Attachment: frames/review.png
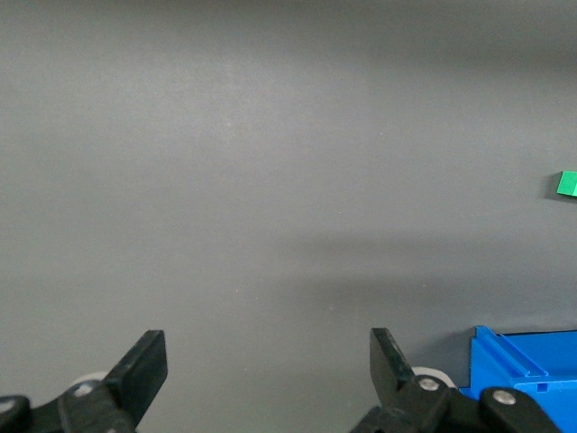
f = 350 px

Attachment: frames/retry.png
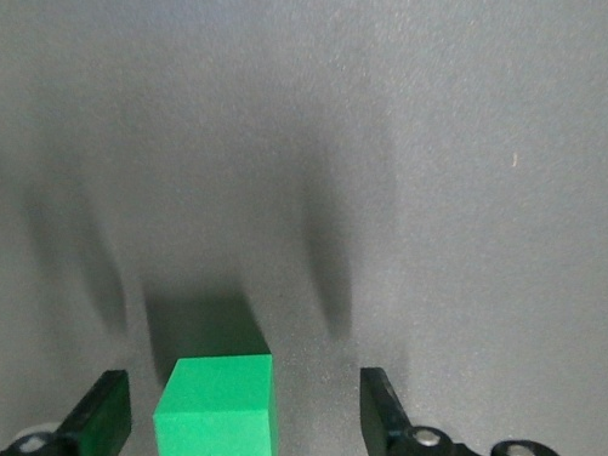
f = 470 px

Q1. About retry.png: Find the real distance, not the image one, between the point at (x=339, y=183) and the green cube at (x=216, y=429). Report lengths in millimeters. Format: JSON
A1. {"value_mm": 86}

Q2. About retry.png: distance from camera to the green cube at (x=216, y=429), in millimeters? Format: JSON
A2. {"value_mm": 135}

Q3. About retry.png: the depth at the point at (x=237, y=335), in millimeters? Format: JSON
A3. {"value_mm": 169}

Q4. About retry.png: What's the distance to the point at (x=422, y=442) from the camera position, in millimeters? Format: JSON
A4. {"value_mm": 109}

